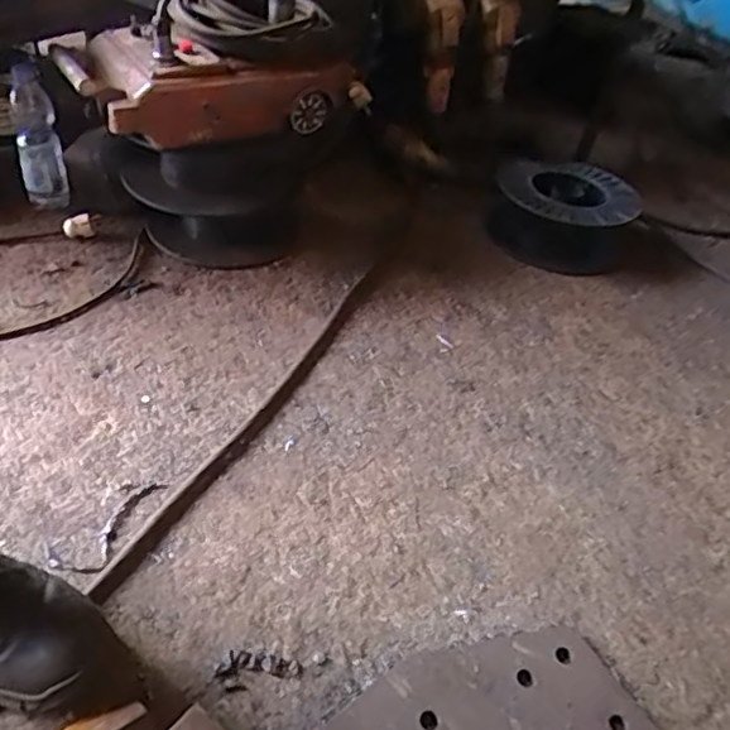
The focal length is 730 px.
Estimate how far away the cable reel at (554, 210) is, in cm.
134.1
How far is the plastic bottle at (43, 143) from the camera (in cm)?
124.6
